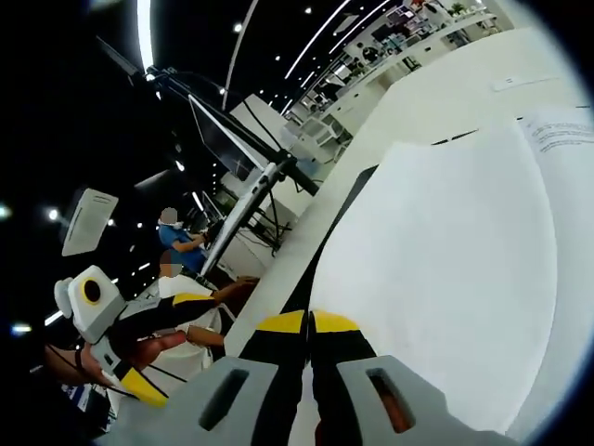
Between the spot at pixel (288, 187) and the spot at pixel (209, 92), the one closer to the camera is the spot at pixel (288, 187).
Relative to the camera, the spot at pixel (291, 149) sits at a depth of 3.84 m.
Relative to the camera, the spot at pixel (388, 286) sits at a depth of 0.14 m.
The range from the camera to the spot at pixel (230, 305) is 1.26 m.
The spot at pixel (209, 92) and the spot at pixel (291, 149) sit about 2.18 m from each other.
